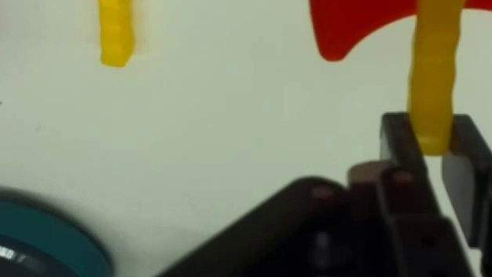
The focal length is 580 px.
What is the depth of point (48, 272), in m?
0.314
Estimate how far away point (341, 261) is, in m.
0.122
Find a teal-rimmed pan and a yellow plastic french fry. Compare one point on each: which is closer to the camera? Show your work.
Teal-rimmed pan: at (7, 269), depth ≈ 31.2 cm
Yellow plastic french fry: at (436, 49), depth ≈ 15.7 cm
Compare the depths: 15.7 < 31.2
Closer: yellow plastic french fry
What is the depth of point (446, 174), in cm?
16.9
